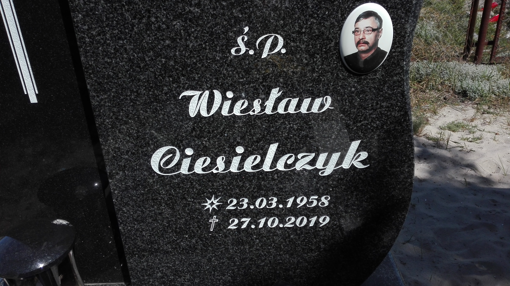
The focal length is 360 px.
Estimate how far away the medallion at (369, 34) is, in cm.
63.2
